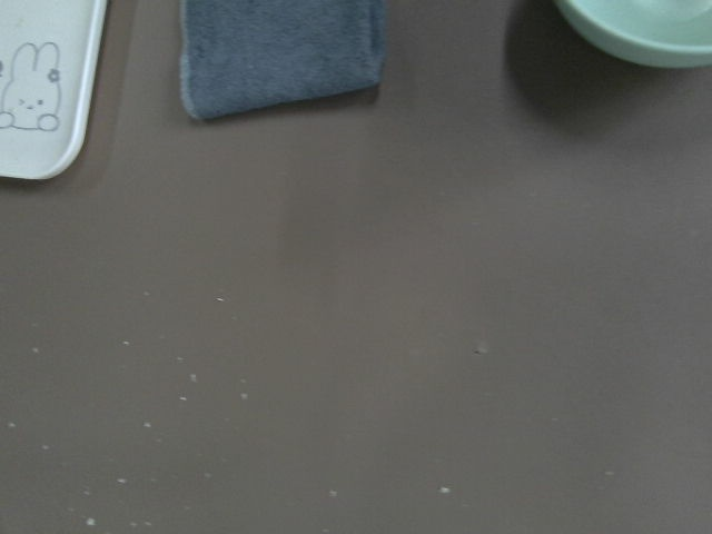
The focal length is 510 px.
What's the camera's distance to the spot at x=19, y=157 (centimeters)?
Relative to the camera, the spot at x=19, y=157 sits at a depth of 36.3 centimeters.
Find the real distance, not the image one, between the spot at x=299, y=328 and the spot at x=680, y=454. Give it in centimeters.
The segment joining the spot at x=299, y=328 and the spot at x=680, y=454 has a length of 20.4 centimeters.
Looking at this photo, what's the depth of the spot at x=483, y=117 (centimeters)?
Measured from the camera, the spot at x=483, y=117 is 28.0 centimeters away.
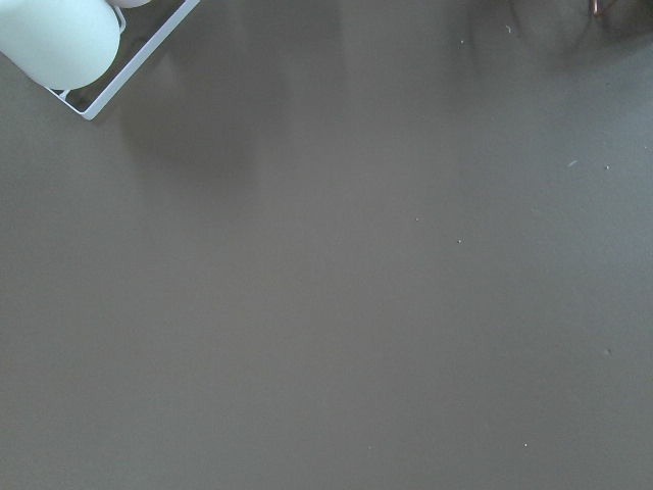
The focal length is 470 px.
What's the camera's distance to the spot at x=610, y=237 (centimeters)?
Relative to the camera, the spot at x=610, y=237 sits at a depth of 42.2 centimeters.
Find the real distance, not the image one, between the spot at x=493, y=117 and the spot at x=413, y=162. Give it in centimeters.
The segment joining the spot at x=493, y=117 and the spot at x=413, y=162 has a length of 8.4 centimeters.
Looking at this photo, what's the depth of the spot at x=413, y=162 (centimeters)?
Measured from the camera, the spot at x=413, y=162 is 41.8 centimeters away.
